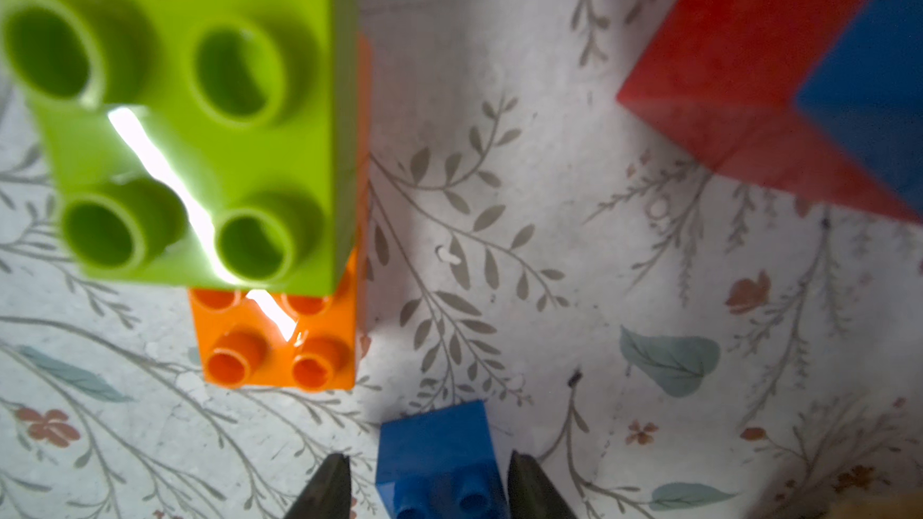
(1) Going by the picture, should the orange brick near <277, 342> be shifted left or right to make it more off-centre?
Solution: left
(2) First claim: the lime green brick near <191, 129> is not nearer the camera than the orange brick near <277, 342>. Second claim: the orange brick near <277, 342> is not nearer the camera than the lime green brick near <191, 129>. Which is mistaken, the first claim or the second claim?
Solution: the first claim
(3) Moving at the same steady speed straight from the camera, which could the gripper reach first, the lime green brick near <191, 129> or the orange brick near <277, 342>?
Solution: the lime green brick
